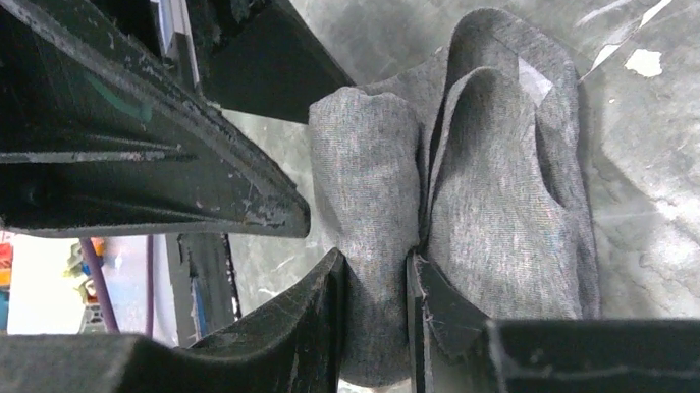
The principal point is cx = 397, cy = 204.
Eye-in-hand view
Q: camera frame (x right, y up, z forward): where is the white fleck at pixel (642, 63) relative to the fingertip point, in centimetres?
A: [6.5, 5.3, -4.3]
